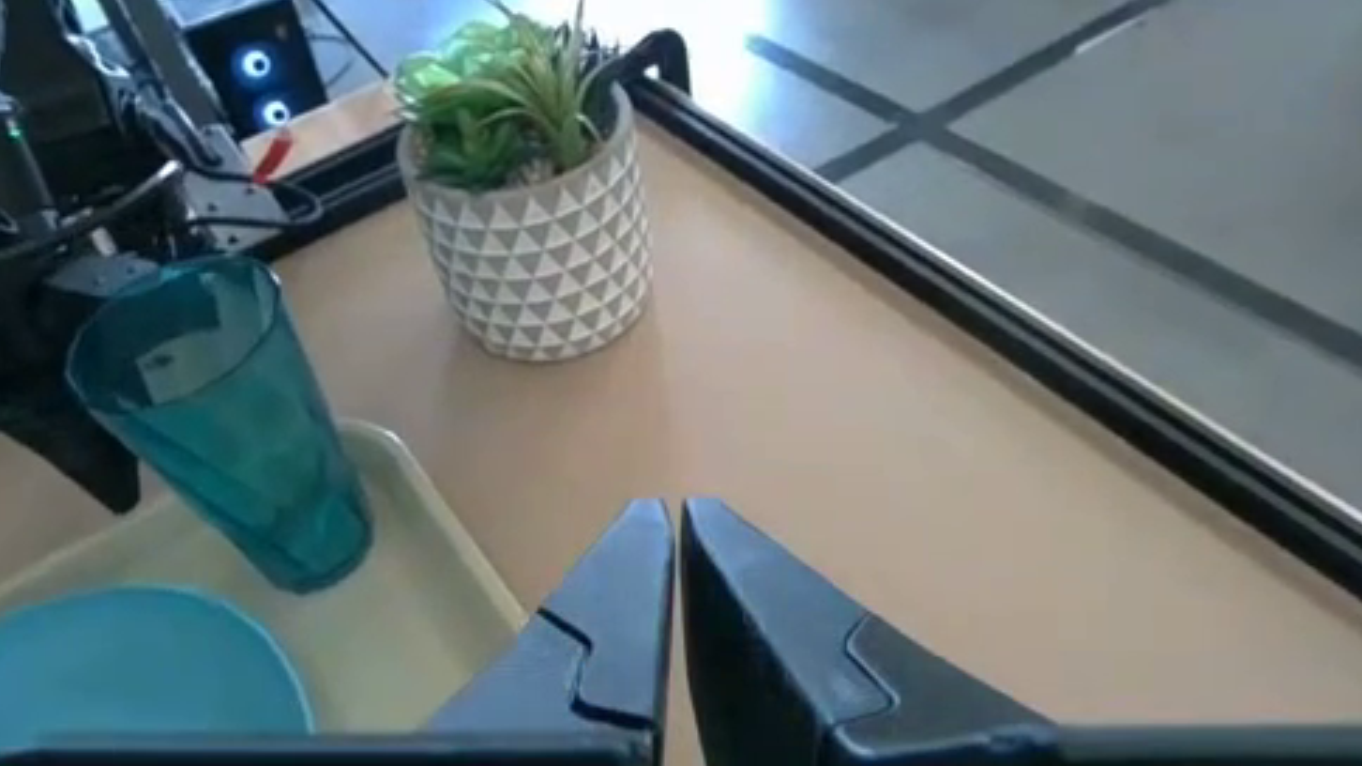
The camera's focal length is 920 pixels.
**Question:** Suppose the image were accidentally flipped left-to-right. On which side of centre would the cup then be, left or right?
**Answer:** right

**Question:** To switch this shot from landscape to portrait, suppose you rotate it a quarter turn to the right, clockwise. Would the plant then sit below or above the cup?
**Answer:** below

